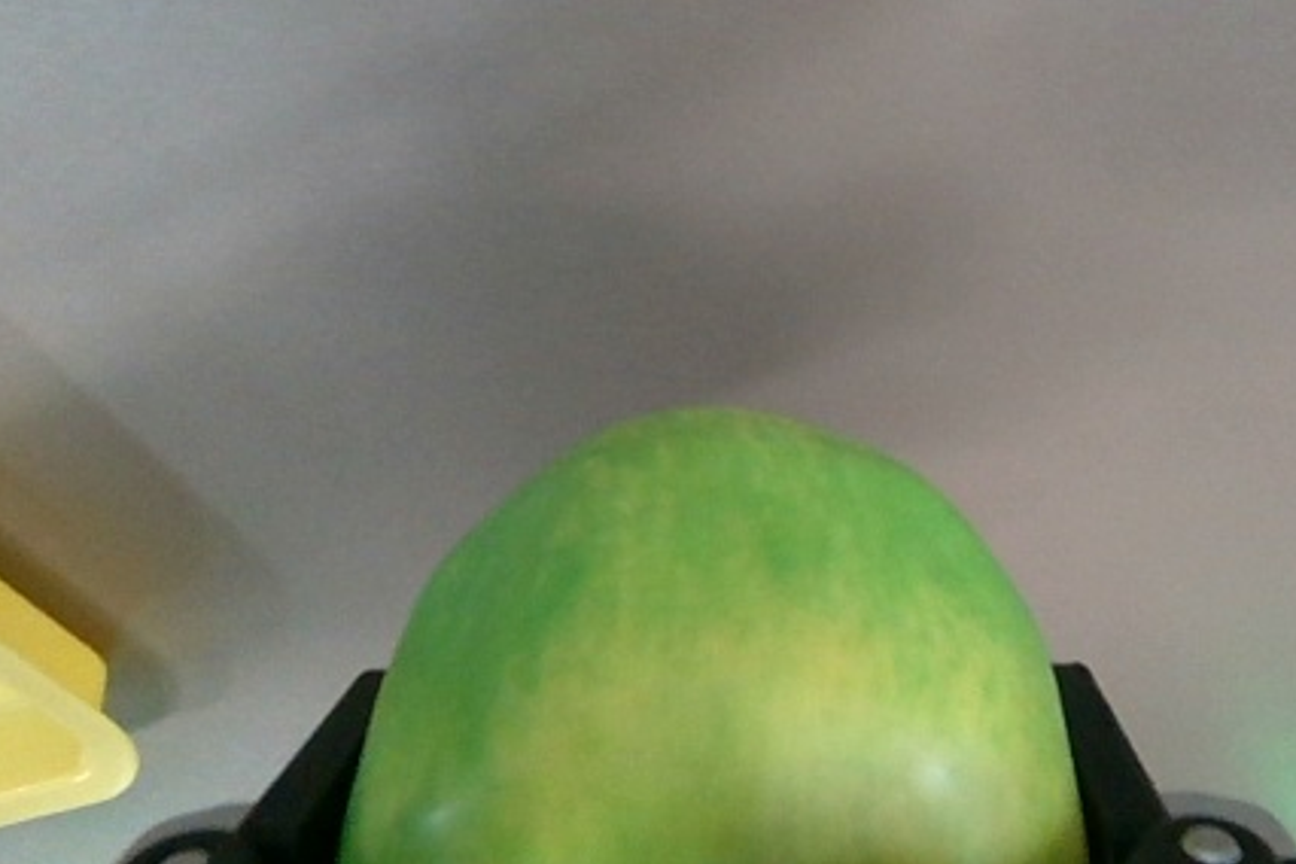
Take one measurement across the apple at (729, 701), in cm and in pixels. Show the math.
Real span ≈ 6.9 cm
Edges: (378, 701), (1057, 701)
Span in the image = 1057 - 378 = 679 px
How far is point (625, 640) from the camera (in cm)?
10.7
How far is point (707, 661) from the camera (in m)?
0.105
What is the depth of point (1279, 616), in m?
0.353
